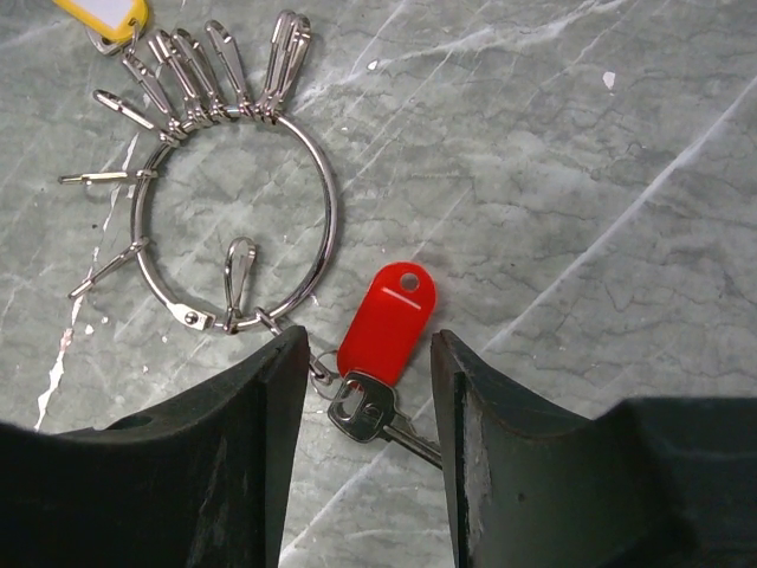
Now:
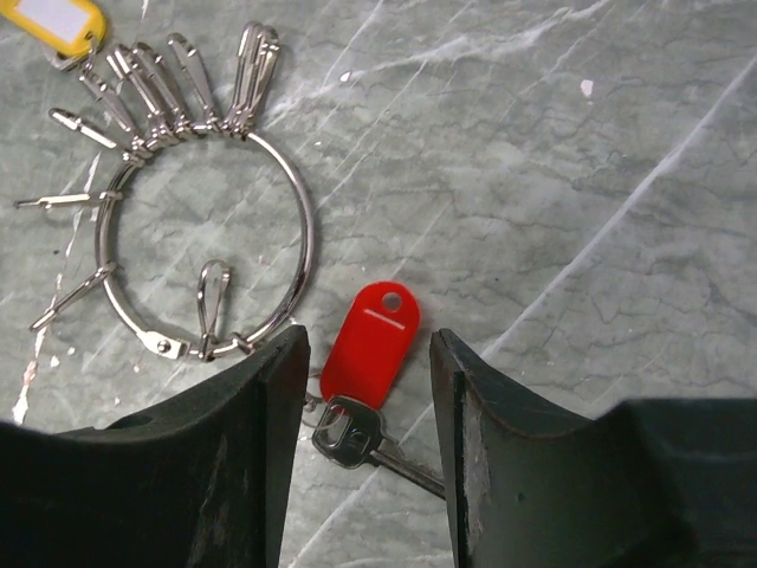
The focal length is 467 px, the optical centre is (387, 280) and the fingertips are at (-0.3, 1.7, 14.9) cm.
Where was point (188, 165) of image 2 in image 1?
[220, 146]
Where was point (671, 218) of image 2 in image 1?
[688, 210]
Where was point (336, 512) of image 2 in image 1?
[348, 484]
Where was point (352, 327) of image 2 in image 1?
[370, 306]
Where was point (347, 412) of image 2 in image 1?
[362, 387]
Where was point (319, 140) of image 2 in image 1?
[346, 125]
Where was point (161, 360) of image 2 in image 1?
[188, 331]
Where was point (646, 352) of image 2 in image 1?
[658, 341]
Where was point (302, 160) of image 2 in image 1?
[328, 144]
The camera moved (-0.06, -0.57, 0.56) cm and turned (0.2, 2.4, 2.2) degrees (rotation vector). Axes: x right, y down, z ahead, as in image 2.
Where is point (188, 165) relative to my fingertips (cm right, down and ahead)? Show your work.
Same point in image 1: (220, 146)
Lens distortion: small
Corrected for the turn = (220, 146) rotated by (-0.2, -2.4, -2.2) degrees = (193, 153)
Parallax in y = 153 - 165 = -12 px
Pixels from centre = 153 - 280 = -127 px
Depth = (focal length * move down - pixels from centre * move ahead) / parallax = (467 * (-0.57) - (-127) * 0.56) / (-12) = (-266.19 - (-71.12)) / (-12) = -195.07 / (-12) = 16.3 cm
Right of the camera = (x - centre x) * depth / focal length = (188 - 387) * 16.3 / 467 = -6.9 cm
Down from the camera = (y - centre y) * depth / focal length = (165 - 280) * 16.3 / 467 = -4.0 cm
Offset = (right, down, depth) - fingertips = (-6.9, -4.0, 16.3) - (-0.3, 1.7, 14.9) = (-6.6, -5.7, 1.4) cm
Between the fingers? no
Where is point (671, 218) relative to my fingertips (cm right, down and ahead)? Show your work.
Same point in image 1: (688, 210)
Lens distortion: small
Corrected for the turn = (688, 210) rotated by (-0.2, -2.4, -2.2) degrees = (658, 203)
Parallax in y = 203 - 218 = -15 px
Pixels from centre = 203 - 280 = -77 px
Depth = (focal length * move down - pixels from centre * move ahead) / parallax = (467 * (-0.57) - (-77) * 0.56) / (-15) = (-266.19 - (-43.12)) / (-15) = -223.07 / (-15) = 14.9 cm
Right of the camera = (x - centre x) * depth / focal length = (671 - 387) * 14.9 / 467 = 9.1 cm
Down from the camera = (y - centre y) * depth / focal length = (218 - 280) * 14.9 / 467 = -2.0 cm
Offset = (right, down, depth) - fingertips = (9.1, -2.0, 14.9) - (-0.3, 1.7, 14.9) = (9.4, -3.7, 0.0) cm
Between the fingers? no
